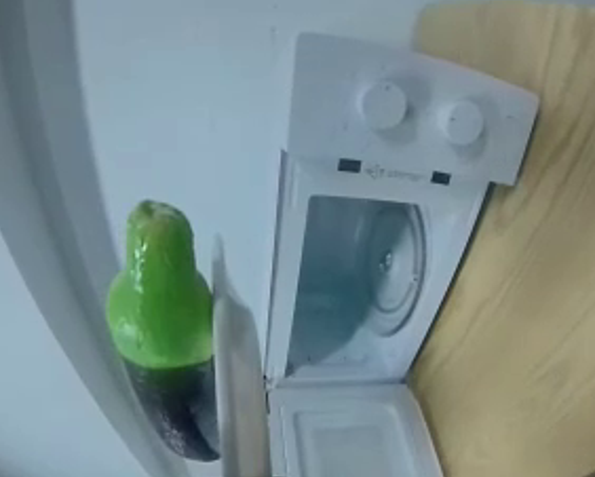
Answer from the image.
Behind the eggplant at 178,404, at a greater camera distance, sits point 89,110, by 18 in.
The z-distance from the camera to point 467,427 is 14 in.
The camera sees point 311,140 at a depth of 11 in.
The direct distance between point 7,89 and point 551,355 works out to 37 in.
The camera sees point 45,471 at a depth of 46 in.
